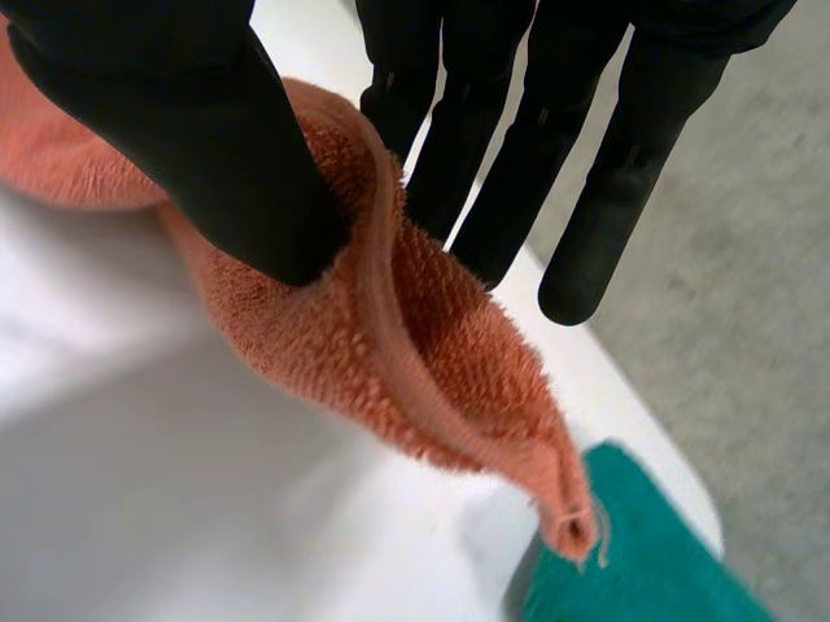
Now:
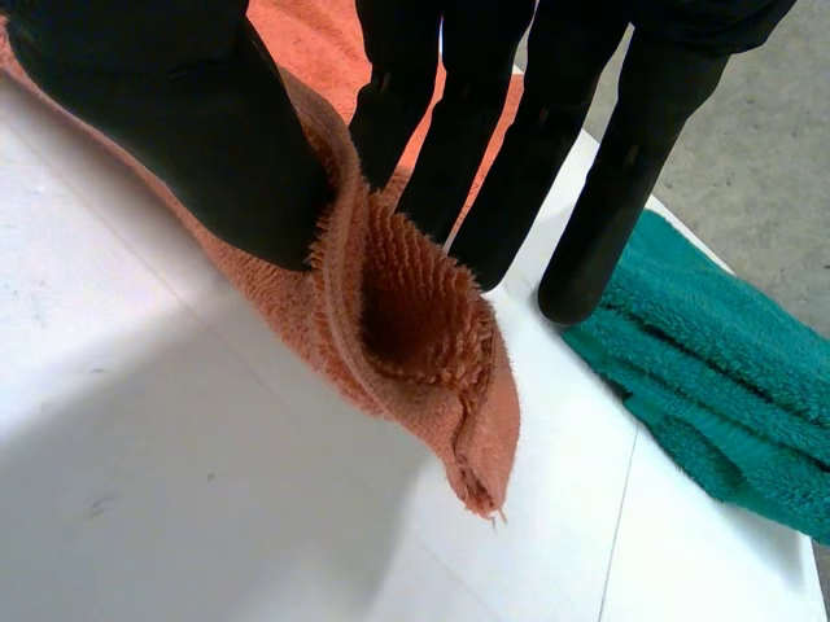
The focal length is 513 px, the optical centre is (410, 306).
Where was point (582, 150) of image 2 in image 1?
[571, 347]
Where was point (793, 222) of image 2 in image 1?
[760, 446]
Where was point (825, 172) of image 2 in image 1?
[795, 410]
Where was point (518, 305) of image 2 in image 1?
[490, 617]
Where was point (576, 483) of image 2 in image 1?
out of view
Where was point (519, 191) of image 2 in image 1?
moved
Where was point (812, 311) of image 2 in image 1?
[769, 533]
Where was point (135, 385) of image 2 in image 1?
out of view
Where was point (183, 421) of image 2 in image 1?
out of view
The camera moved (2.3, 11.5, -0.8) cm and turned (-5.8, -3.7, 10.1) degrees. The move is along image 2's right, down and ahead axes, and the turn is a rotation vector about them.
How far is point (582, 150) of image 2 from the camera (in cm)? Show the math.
In image 1: (571, 347)
Lens distortion: small
Without the rotation = (571, 347) rotated by (5.8, 3.7, -10.1) degrees = (608, 263)
Disparity in y = 263 − 150 = 113 px
Pixels from centre = 263 − 306 = -43 px
Depth = (focal length × move down − pixels from centre × move ahead) ÷ disparity = (513 × 11.5 − (-43) × (-0.8)) ÷ 113 = (5899.5 − 34.4) ÷ 113 = 5865.1 ÷ 113 = 51.9 cm
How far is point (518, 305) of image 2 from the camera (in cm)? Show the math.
In image 1: (490, 617)
Lens distortion: small
Without the rotation = (490, 617) rotated by (5.8, 3.7, -10.1) degrees = (566, 534)
Disparity in y = 534 − 305 = 229 px
Pixels from centre = 534 − 306 = 228 px
Depth = (focal length × move down − pixels from centre × move ahead) ÷ disparity = (513 × 11.5 − 228 × (-0.8)) ÷ 229 = (5899.5 − (-182.4)) ÷ 229 = 6081.9 ÷ 229 = 26.6 cm
